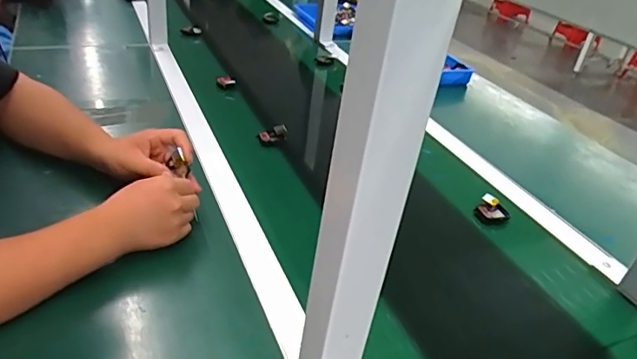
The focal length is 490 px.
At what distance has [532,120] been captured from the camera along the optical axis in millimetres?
1055

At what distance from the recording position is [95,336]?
1.551 feet

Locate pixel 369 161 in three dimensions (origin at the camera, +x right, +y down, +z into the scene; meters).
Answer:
(0.031, -0.011, 0.301)

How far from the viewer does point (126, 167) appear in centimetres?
63.6

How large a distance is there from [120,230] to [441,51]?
1.324 feet

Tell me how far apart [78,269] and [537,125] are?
90.4 cm

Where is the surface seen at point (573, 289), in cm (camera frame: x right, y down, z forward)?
(31.8, 13.7, 62.4)

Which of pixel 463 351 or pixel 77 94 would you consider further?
pixel 77 94

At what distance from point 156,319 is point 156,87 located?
2.622ft

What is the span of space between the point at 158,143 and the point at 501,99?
2.691ft

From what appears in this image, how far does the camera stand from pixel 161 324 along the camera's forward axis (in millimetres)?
492

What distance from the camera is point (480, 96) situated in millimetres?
1147

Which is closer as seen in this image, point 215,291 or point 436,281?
point 215,291

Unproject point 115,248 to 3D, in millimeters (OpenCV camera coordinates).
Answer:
(-226, 76, 532)

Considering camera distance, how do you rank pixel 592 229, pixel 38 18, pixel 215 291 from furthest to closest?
pixel 38 18 > pixel 592 229 > pixel 215 291

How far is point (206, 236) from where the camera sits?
624mm

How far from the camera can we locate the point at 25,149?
0.708 metres

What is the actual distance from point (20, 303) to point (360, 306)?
0.341m

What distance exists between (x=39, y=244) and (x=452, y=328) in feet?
1.709

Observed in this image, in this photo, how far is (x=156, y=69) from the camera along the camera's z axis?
3.733ft

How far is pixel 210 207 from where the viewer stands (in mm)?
643

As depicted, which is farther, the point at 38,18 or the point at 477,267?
the point at 38,18

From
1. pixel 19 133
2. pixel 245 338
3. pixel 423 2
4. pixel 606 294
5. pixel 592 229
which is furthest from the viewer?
pixel 592 229
